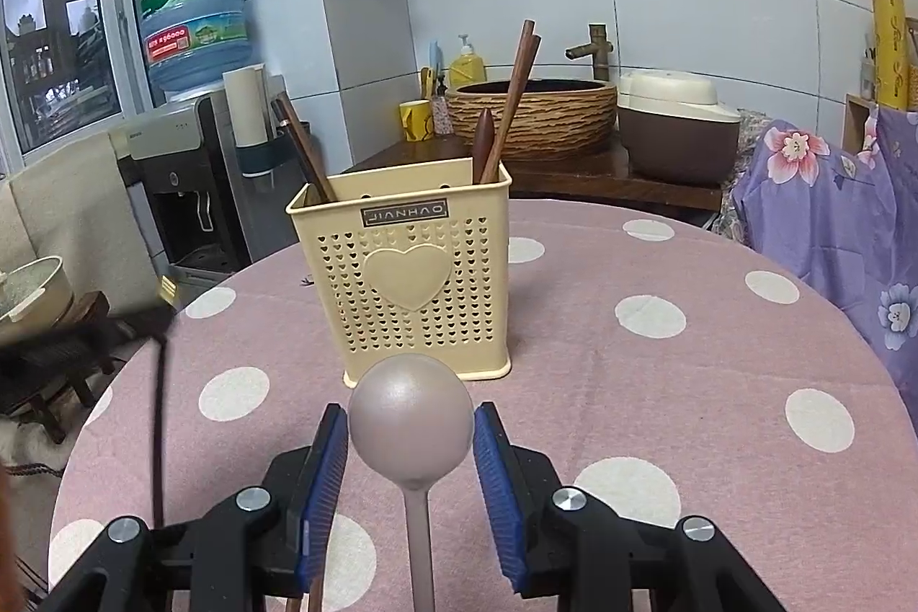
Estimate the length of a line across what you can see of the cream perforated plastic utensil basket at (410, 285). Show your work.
Real size: about 13.0 cm
Edges: (313, 277), (507, 266)
Apparent size = sqrt((507 - 313)^2 + (277 - 266)^2) = 194 px
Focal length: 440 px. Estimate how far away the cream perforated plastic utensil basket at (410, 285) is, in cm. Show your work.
Distance from the camera = focal length * real size / apparent size = 440 * 13.0 / 194 = 29.5 cm
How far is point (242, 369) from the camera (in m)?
0.39
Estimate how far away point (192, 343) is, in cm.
44.2
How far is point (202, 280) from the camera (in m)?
1.04
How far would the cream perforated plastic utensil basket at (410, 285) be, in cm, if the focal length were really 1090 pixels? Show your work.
Distance from the camera = focal length * real size / apparent size = 1090 * 13.0 / 194 = 73.0 cm
